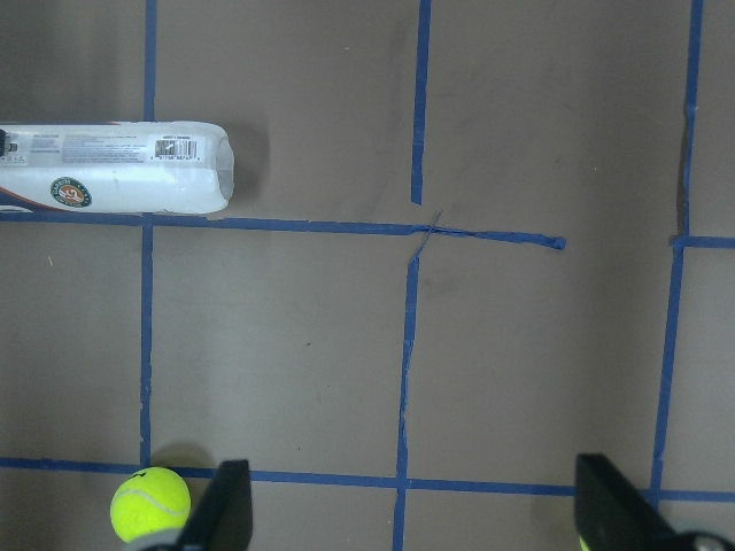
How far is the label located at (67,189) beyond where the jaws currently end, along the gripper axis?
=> 0.269 metres
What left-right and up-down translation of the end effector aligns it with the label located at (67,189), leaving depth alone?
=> 0.254 metres to the left / 0.099 metres up
